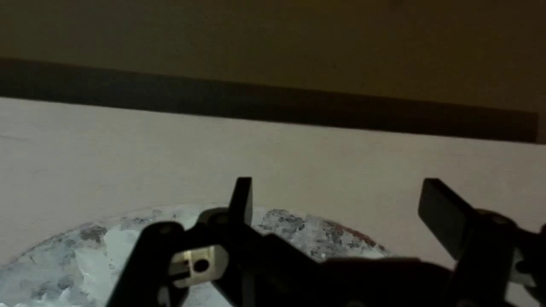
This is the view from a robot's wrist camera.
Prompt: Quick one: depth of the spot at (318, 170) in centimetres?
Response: 30.7 cm

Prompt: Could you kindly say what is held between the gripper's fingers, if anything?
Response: Nothing that can be seen.

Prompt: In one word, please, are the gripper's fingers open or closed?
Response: Open

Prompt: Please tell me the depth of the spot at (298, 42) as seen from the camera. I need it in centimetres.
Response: 32.1 cm

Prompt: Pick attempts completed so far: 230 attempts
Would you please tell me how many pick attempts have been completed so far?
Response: So far, 230 pick attempts have been completed.

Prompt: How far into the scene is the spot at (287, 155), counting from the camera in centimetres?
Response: 30.1 cm

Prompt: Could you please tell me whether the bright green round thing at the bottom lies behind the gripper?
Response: It's whitish grey, not green, and yes.

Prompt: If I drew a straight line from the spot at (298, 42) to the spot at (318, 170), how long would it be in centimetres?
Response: 13.2 cm

